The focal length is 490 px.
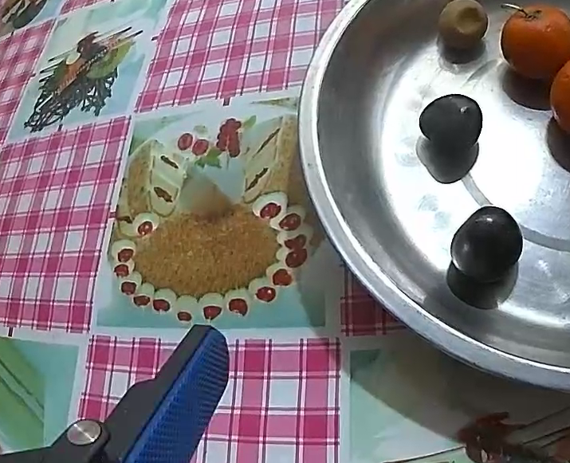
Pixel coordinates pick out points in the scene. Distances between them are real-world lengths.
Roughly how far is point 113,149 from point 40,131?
0.251 feet

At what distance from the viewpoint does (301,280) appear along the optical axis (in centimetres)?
19.5

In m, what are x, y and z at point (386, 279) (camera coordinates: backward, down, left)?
(-0.153, 0.015, -0.032)

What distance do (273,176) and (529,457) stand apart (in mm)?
155

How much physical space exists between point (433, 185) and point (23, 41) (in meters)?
0.358

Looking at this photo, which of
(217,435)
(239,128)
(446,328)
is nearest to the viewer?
(446,328)

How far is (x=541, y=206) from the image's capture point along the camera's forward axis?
0.576ft

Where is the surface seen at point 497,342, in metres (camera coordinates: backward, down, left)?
(-0.141, 0.036, -0.065)

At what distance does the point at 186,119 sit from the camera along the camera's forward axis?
24.9cm

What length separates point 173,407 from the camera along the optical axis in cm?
9.0

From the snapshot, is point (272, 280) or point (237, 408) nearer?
point (237, 408)

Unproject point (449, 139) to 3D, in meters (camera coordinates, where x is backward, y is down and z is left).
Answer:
(-0.185, -0.037, -0.065)

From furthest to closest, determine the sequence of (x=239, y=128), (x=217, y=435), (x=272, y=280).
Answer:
(x=239, y=128), (x=272, y=280), (x=217, y=435)

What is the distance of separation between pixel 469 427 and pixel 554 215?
9.0 cm

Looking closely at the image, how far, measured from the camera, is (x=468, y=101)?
0.182 m

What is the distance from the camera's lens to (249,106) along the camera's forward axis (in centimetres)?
24.0

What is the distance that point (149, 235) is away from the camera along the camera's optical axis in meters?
0.228

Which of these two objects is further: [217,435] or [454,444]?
[217,435]

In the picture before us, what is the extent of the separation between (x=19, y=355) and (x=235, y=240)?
0.136m

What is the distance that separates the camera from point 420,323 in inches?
5.64

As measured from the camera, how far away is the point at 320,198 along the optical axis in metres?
0.171

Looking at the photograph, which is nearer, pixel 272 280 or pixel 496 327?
pixel 496 327

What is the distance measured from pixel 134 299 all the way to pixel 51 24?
0.874ft
